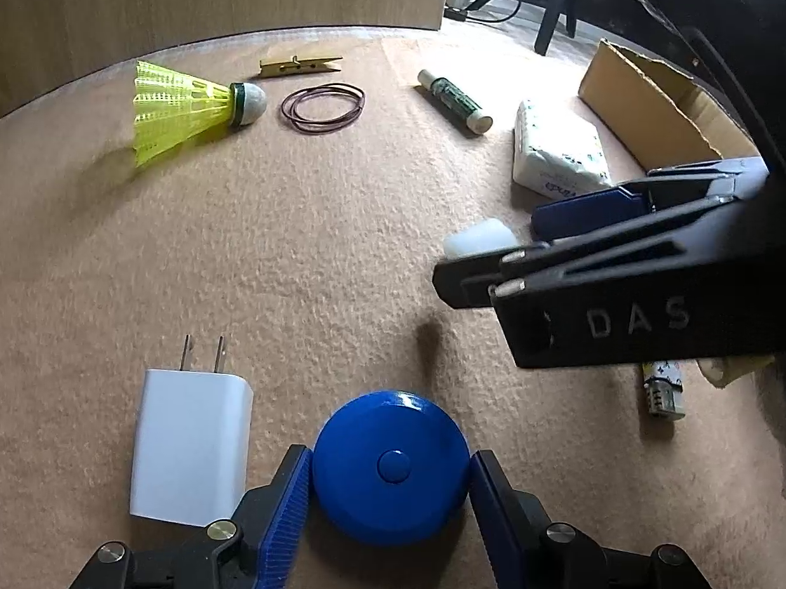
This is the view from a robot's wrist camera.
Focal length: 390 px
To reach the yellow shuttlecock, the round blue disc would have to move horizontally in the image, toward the left.
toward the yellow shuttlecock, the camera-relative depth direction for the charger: farther
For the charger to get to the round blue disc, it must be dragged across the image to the right.
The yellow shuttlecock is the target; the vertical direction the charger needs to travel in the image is up.
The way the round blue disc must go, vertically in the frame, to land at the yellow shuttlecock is up.
